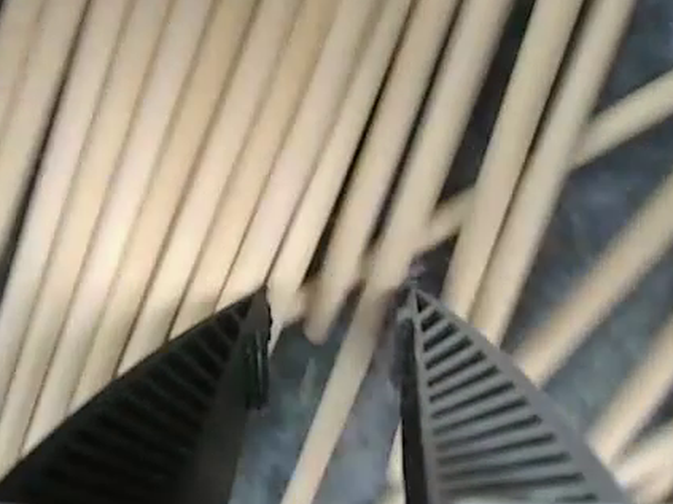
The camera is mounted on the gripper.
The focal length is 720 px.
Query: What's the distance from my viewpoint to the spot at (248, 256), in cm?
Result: 12.7 centimeters.
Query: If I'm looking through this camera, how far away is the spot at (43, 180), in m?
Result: 0.117 meters.
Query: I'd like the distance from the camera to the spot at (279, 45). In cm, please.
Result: 11.2 centimeters.
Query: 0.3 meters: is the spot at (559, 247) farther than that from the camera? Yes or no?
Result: No.
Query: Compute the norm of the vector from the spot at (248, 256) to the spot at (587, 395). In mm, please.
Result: 71 millimeters.
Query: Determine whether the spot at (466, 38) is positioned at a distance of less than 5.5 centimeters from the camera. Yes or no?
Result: No.
